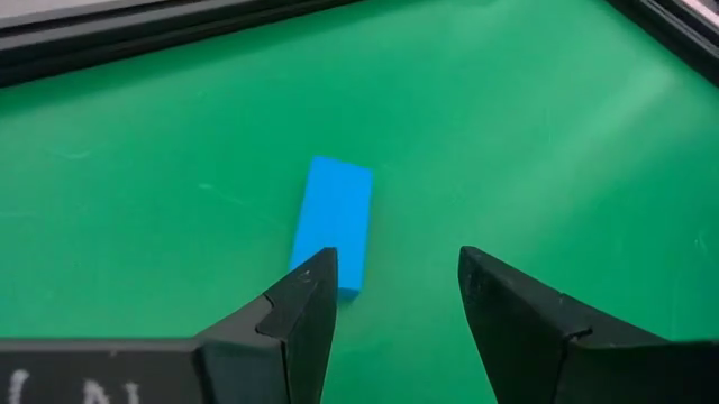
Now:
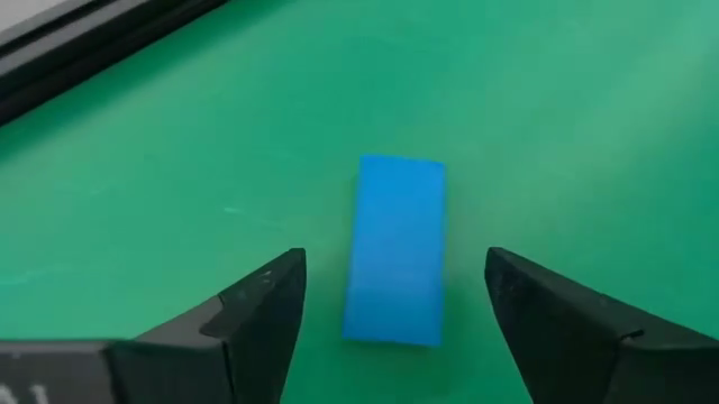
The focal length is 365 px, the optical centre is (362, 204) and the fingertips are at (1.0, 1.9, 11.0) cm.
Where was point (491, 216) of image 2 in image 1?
[404, 217]
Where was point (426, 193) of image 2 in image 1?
[359, 189]
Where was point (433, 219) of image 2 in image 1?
[363, 207]
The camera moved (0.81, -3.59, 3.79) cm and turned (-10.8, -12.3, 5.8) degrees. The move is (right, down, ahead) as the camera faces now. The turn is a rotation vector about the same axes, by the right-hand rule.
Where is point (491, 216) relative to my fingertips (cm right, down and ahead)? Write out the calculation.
In image 1: (404, 217)
Lens distortion: small
Without the rotation = (404, 217) rotated by (10.8, 12.3, -5.8) degrees = (485, 138)
Parallax in y = 138 − 216 = -78 px
Pixels from centre = 138 − 204 = -66 px
Depth = (focal length × move down − pixels from centre × move ahead) ÷ parallax = (365 × (-3.59) − (-66) × 3.79) ÷ (-78) = (-1310.35 − (-250.14)) ÷ (-78) = -1060.21 ÷ (-78) = 13.6 cm
Right of the camera = (x − centre x) × depth ÷ focal length = (491 − 362) × 13.6 ÷ 365 = 4.8 cm
Down from the camera = (y − centre y) × depth ÷ focal length = (216 − 204) × 13.6 ÷ 365 = 0.4 cm
From the fingertips = (right, down, depth) − fingertips = (4.8, 0.4, 13.6) − (1.0, 1.9, 11.0) = (3.8, -1.5, 2.6) cm
Would the fingertips close on that exact spot? no
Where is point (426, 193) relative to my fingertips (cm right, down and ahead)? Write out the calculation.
In image 1: (359, 189)
Lens distortion: small
Without the rotation = (359, 189) rotated by (10.8, 12.3, -5.8) degrees = (434, 114)
Parallax in y = 114 − 193 = -79 px
Pixels from centre = 114 − 204 = -90 px
Depth = (focal length × move down − pixels from centre × move ahead) ÷ parallax = (365 × (-3.59) − (-90) × 3.79) ÷ (-79) = (-1310.35 − (-341.1)) ÷ (-79) = -969.25 ÷ (-79) = 12.3 cm
Right of the camera = (x − centre x) × depth ÷ focal length = (426 − 362) × 12.3 ÷ 365 = 2.2 cm
Down from the camera = (y − centre y) × depth ÷ focal length = (193 − 204) × 12.3 ÷ 365 = -0.4 cm
From the fingertips = (right, down, depth) − fingertips = (2.2, -0.4, 12.3) − (1.0, 1.9, 11.0) = (1.2, -2.3, 1.3) cm
Would the fingertips close on that exact spot? no
